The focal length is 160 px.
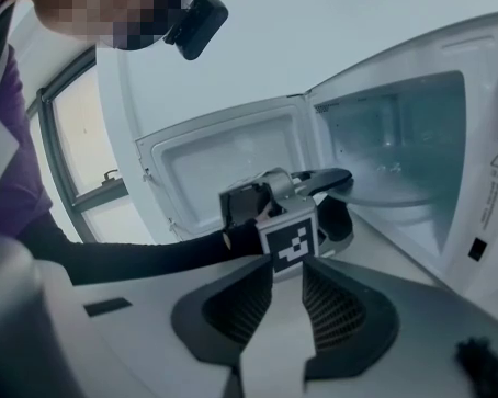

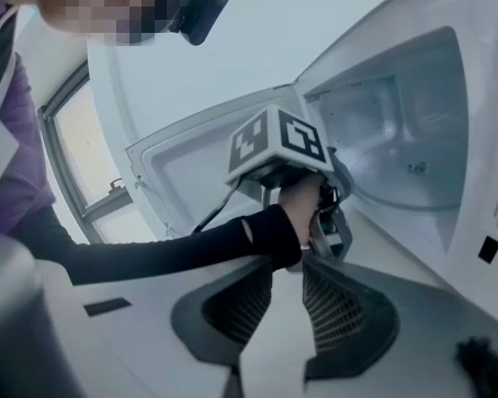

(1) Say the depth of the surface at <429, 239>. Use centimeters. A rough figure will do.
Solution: roughly 10 cm
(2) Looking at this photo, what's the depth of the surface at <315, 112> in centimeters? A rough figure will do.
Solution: roughly 27 cm
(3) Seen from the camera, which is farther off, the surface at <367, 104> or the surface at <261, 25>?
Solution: the surface at <261, 25>
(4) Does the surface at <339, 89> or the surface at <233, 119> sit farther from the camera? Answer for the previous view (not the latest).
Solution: the surface at <233, 119>
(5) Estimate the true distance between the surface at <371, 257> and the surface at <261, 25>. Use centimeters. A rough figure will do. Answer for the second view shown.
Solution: roughly 69 cm
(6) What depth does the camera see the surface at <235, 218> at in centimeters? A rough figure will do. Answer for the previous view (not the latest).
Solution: roughly 23 cm
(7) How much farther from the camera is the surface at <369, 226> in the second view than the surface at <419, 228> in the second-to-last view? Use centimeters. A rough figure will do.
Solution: 7 cm
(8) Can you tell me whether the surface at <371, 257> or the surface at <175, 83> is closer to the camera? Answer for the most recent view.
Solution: the surface at <371, 257>
